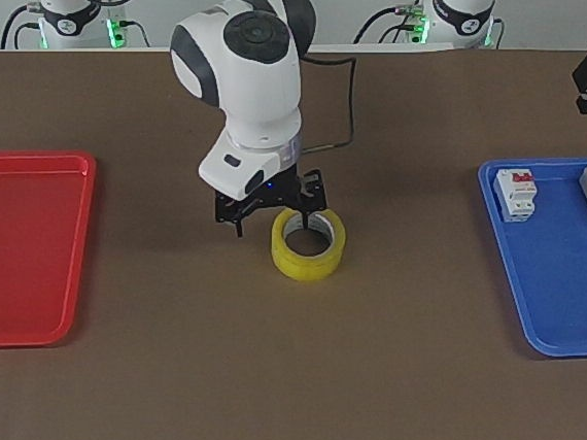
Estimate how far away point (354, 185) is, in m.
1.061
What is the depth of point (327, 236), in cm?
98.4
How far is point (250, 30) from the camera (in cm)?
64.3
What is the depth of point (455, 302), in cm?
94.2
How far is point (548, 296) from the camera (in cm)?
94.4
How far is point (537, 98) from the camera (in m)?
1.177
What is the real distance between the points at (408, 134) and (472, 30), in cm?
35.7
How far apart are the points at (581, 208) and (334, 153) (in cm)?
41.3
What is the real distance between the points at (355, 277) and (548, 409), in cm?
31.3
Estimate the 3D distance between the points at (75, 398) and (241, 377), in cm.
22.4
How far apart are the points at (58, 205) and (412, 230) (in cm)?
57.3
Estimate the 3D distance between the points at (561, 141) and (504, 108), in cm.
11.5
